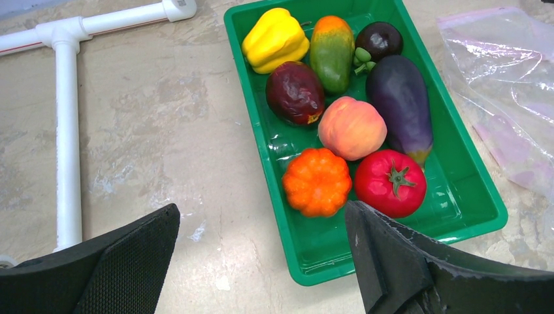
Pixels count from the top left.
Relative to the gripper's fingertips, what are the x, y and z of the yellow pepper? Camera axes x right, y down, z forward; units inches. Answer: 0.0, -7.0, 8.7
